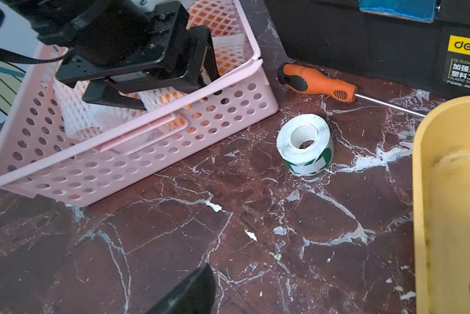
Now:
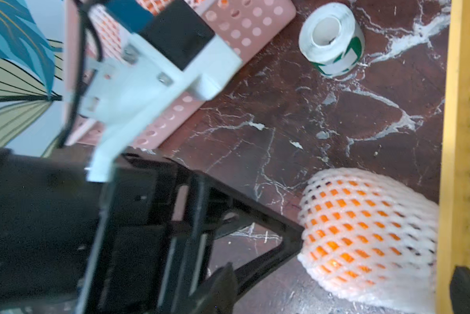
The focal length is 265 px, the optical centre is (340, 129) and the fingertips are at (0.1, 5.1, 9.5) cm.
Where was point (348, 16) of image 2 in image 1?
[325, 129]
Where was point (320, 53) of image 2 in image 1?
[295, 154]
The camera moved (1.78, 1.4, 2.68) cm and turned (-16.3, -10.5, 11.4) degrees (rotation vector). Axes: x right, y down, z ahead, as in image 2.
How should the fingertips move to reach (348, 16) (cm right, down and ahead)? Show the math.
Match in image 1: (325, 129)
Lens distortion: small, but non-square pixels can throw off triangulation
Depth: about 22.3 cm
Right of the camera: about 0.7 cm
Down from the camera: about -8.9 cm
Offset = (right, down, depth) - fingertips = (0.7, -8.9, 22.3) - (0.1, 5.1, 9.5) = (0.6, -14.0, 12.8) cm
Between the fingers? no
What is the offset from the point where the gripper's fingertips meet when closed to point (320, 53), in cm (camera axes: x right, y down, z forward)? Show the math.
Match in image 1: (295, 154)
Lens distortion: small, but non-square pixels can throw off triangulation
Depth: about 22.5 cm
Right of the camera: about -1.6 cm
Down from the camera: about -6.0 cm
Offset = (right, down, depth) - fingertips = (-1.6, -6.0, 22.5) - (0.1, 5.1, 9.5) = (-1.7, -11.1, 13.0) cm
Between the fingers? no
